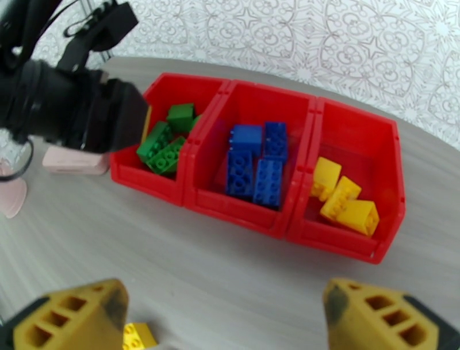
If this photo were flipped vertically, top to bottom, would the small blue brick at pixel <269, 178> be on the right or left side of the green brick at pixel <160, 136>?
Answer:
right
If I slice the image with a vertical cut through the gripper, which piece, left or right, would not contain the green brick at pixel <160, 136>?
Answer:
right
